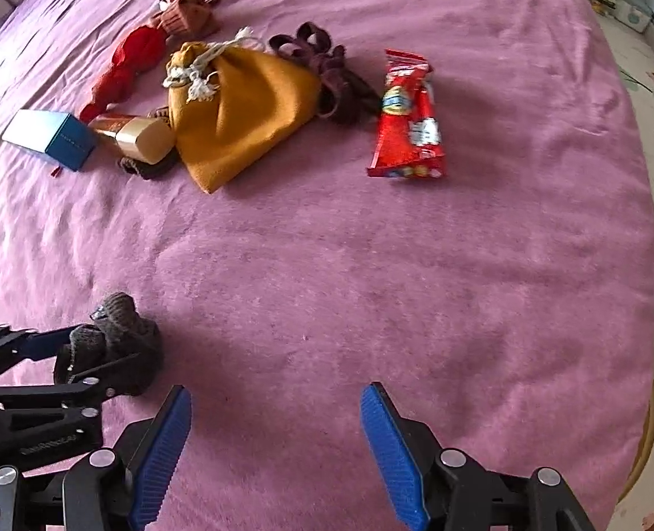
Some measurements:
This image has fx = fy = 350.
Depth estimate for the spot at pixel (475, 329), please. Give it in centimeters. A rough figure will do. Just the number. 18
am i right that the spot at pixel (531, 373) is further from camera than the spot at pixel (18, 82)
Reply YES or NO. NO
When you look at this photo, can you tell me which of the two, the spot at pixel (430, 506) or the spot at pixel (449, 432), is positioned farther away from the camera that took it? spot at pixel (449, 432)
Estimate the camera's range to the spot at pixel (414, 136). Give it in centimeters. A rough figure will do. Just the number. 20
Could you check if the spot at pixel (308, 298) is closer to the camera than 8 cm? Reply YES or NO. NO
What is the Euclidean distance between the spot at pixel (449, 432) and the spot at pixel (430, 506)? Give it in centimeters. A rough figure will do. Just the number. 12
